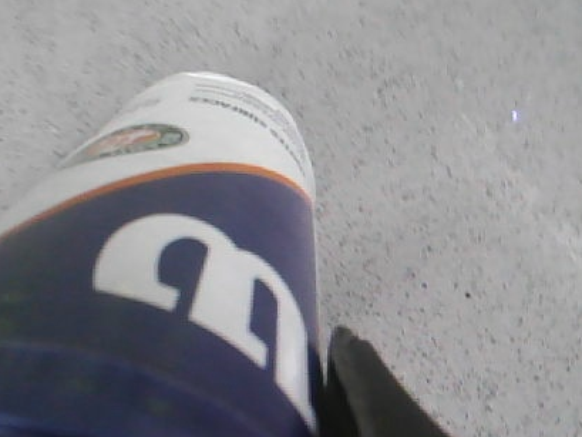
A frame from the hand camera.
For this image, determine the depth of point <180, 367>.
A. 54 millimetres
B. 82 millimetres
B. 82 millimetres
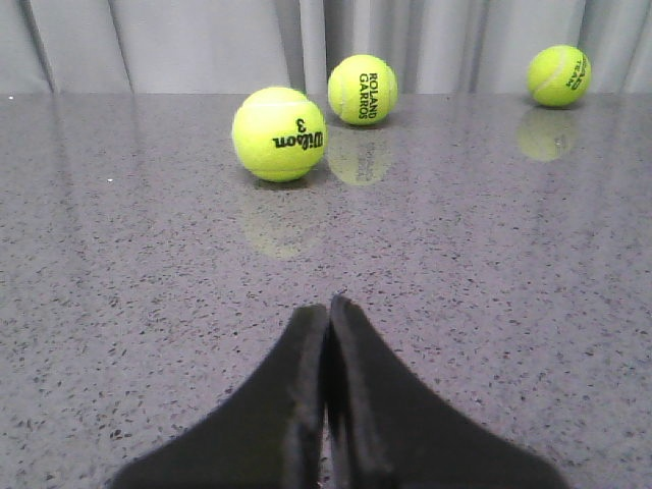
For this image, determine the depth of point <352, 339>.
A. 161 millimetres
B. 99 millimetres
B. 99 millimetres
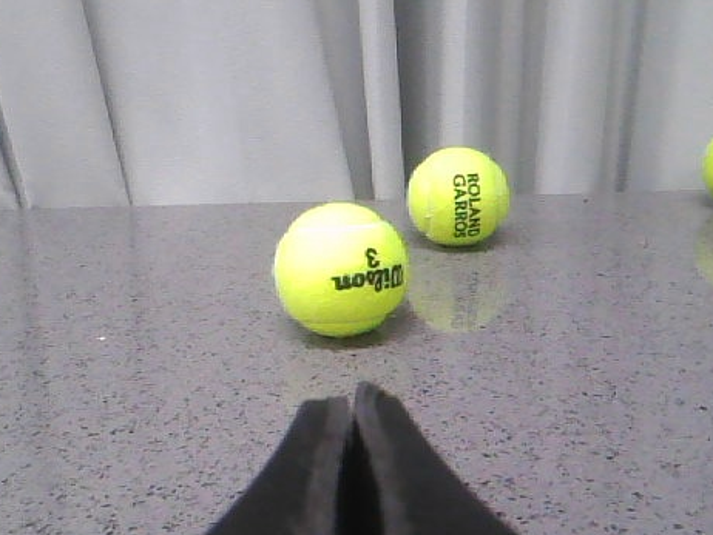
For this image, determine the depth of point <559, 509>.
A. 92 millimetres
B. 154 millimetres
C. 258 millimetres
C. 258 millimetres
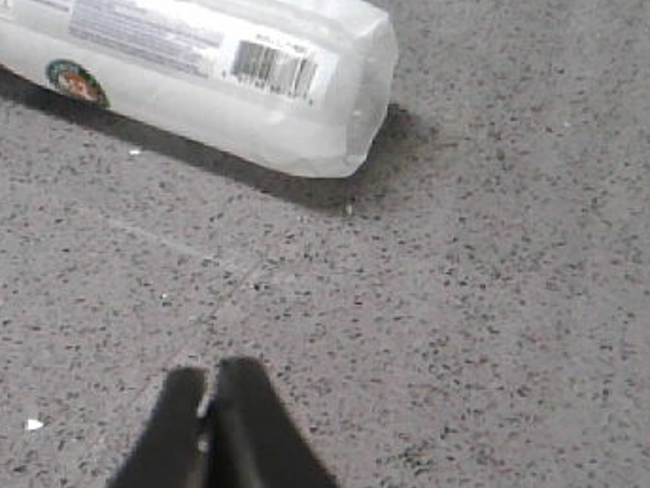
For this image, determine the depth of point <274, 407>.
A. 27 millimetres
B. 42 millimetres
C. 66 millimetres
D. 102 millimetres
D. 102 millimetres
